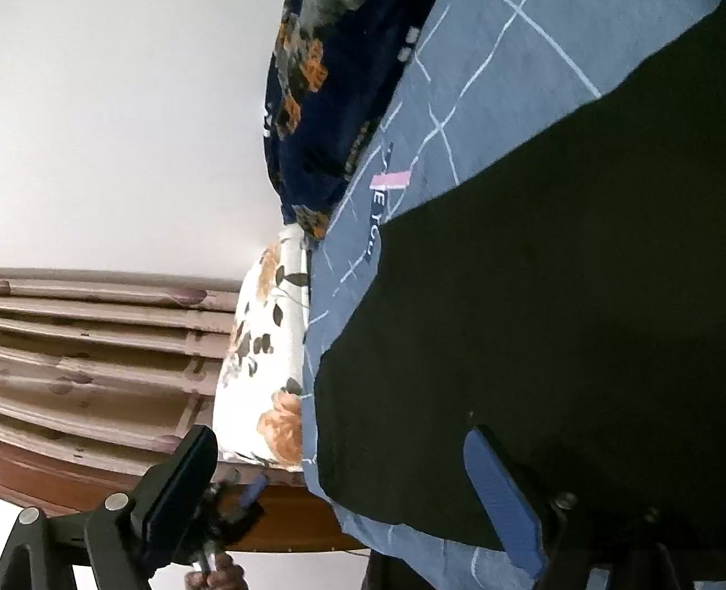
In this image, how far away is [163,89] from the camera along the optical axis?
1.705 feet

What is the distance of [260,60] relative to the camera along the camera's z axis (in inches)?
19.79

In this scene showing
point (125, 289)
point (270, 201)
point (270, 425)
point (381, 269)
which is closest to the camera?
point (381, 269)

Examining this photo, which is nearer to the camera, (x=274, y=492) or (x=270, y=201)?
(x=270, y=201)

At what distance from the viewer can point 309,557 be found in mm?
1108

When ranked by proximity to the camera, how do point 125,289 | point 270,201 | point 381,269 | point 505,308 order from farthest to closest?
1. point 125,289
2. point 270,201
3. point 381,269
4. point 505,308

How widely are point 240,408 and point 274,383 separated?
151 mm

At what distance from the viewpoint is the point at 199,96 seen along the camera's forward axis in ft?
1.821

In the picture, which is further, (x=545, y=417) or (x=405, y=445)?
(x=405, y=445)

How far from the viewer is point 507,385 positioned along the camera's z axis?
0.155 meters

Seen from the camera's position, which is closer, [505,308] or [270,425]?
[505,308]

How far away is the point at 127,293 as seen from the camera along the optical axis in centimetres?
107.1

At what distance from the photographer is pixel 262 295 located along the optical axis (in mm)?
869

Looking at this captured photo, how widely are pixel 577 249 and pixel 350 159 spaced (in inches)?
16.47

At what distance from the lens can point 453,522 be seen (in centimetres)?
16.6

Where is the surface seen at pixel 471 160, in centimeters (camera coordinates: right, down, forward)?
(7.4, -9.3, 21.9)

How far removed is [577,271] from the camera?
0.125m

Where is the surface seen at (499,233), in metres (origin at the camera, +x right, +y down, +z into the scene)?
(0.070, -0.033, 0.170)

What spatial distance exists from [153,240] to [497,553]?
1.163 meters

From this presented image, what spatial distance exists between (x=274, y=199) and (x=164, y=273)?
602mm

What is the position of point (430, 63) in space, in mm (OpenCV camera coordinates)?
(69, -228, 284)

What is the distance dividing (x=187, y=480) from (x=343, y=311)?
0.416m

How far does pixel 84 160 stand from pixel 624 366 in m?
1.019
